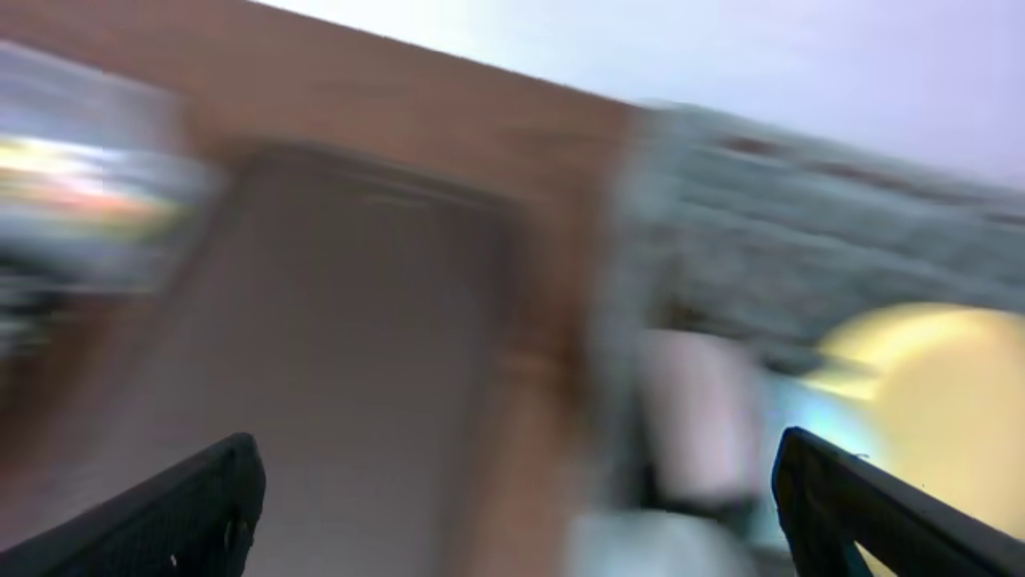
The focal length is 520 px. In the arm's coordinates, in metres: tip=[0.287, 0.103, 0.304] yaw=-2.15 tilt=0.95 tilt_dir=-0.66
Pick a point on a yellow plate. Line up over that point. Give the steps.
Yellow plate: pixel (945, 385)
Where the gripper would land: (453, 554)
Error right in the picture ≈ 0.353 m
Error up in the picture ≈ 0.113 m
Picture right, in the arm's axes = (cos(yaw), sin(yaw)) = (cos(-2.15), sin(-2.15)) = (-0.547, -0.837)
Picture up, in the arm's axes = (-sin(yaw), cos(yaw)) = (0.837, -0.547)
Move = error right × picture right + error up × picture up = 0.353 × (-0.547, -0.837) + 0.113 × (0.837, -0.547) = (-0.099, -0.357) m
Goal = tip + move = (0.287, 0.103) + (-0.099, -0.357) = (0.188, -0.254) m
Length of the move = √((-0.099)² + (-0.357)²) = 0.370 m
Lined up already (within 0.02 m)? 0.370 ≥ 0.02, so no
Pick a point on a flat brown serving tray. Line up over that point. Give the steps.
Flat brown serving tray: pixel (321, 321)
Where the gripper would land: (453, 554)
Error right in the picture ≈ -0.120 m
Error up in the picture ≈ 0.170 m
Picture right, in the arm's axes = (cos(yaw), sin(yaw)) = (cos(-2.15), sin(-2.15)) = (-0.547, -0.837)
Picture up, in the arm's axes = (-sin(yaw), cos(yaw)) = (0.837, -0.547)
Move = error right × picture right + error up × picture up = -0.120 × (-0.547, -0.837) + 0.170 × (0.837, -0.547) = (0.208, 0.007) m
Goal = tip + move = (0.287, 0.103) + (0.208, 0.007) = (0.495, 0.110) m
Length of the move = √(0.208² + 0.007²) = 0.208 m
Lined up already (within 0.02 m)? 0.208 ≥ 0.02, so no
